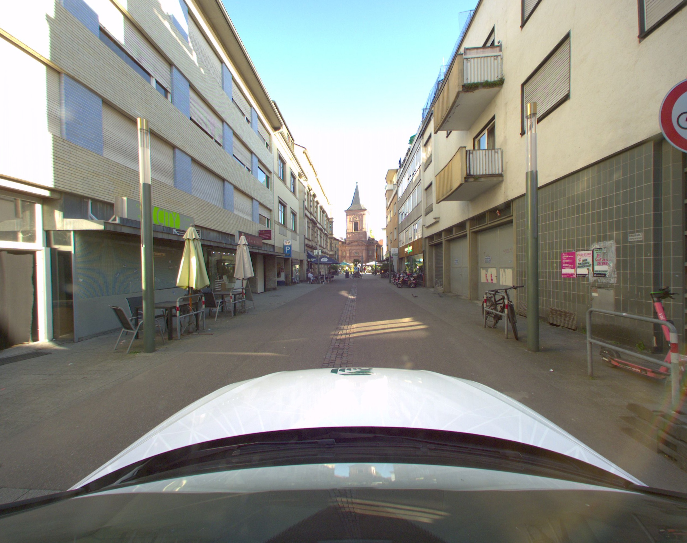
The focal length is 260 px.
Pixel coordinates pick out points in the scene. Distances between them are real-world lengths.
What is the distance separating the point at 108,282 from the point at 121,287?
1.41 ft

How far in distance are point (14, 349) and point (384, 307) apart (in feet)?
31.5

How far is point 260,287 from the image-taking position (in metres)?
18.6

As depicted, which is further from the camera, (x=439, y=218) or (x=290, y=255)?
(x=290, y=255)

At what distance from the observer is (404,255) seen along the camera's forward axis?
91.0 feet

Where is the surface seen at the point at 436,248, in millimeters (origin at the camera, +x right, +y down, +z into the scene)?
(6322, -1517, 18345)

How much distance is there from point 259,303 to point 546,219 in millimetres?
10745

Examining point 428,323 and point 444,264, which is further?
point 444,264

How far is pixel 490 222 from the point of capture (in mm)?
9931

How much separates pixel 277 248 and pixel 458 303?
14.4m

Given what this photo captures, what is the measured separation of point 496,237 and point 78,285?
12760 millimetres

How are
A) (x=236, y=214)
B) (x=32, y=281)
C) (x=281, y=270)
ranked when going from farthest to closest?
(x=281, y=270)
(x=236, y=214)
(x=32, y=281)

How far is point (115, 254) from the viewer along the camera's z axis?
666cm

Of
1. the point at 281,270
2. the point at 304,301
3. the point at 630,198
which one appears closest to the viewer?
the point at 630,198

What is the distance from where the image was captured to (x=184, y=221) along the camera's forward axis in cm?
823

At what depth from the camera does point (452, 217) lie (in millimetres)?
13447

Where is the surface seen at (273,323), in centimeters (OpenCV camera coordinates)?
(-218, 154, 751)

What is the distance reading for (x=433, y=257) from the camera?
1882cm

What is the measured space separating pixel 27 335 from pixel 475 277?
1414cm

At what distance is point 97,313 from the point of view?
6.15 meters

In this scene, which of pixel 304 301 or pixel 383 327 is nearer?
pixel 383 327

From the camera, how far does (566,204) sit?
620 centimetres

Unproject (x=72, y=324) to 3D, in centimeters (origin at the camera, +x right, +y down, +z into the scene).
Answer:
(-615, 120, 573)
